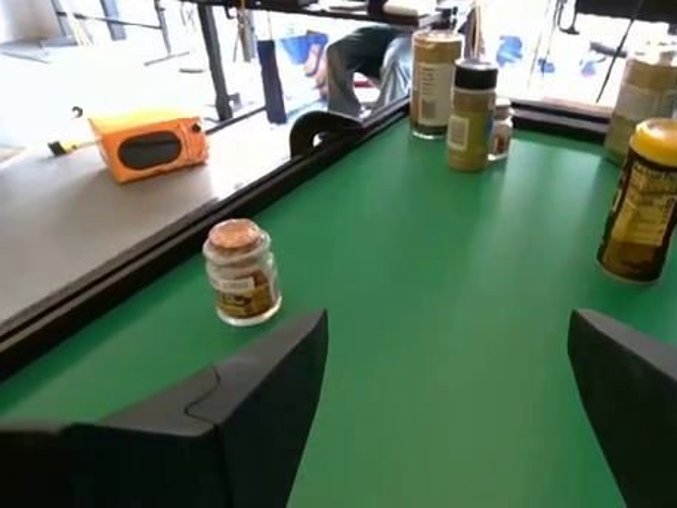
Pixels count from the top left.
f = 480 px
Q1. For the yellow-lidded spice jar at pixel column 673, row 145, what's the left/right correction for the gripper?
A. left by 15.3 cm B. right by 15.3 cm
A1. B.

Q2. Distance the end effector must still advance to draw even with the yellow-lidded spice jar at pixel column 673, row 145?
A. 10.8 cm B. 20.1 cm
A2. B.

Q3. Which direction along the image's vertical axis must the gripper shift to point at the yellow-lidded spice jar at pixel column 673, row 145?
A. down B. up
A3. B.

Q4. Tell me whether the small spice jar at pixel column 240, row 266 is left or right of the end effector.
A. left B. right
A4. A.

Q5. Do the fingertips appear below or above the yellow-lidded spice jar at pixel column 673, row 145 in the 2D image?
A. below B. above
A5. A.

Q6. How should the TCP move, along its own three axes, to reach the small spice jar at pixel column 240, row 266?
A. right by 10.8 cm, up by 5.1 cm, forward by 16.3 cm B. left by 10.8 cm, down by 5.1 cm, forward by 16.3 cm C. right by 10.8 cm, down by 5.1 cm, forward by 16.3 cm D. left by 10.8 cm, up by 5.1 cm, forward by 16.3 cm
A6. B.

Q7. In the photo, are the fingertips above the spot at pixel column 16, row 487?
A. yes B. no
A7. A.

